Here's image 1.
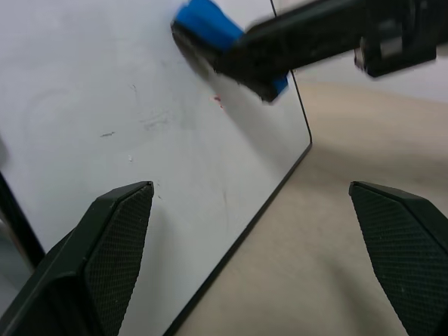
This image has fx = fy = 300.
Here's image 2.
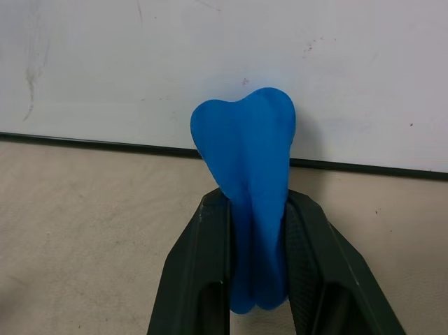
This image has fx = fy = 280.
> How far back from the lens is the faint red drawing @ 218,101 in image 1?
approx. 7.2 in
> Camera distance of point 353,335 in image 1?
approx. 4.7 in
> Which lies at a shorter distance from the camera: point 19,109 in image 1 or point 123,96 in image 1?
point 19,109 in image 1
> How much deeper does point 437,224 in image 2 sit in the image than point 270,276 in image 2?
approx. 1.1 in
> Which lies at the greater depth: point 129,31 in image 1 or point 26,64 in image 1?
point 129,31 in image 1
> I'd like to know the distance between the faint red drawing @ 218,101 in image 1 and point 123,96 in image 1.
approx. 2.8 in
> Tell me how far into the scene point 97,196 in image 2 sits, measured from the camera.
approx. 4.9 in
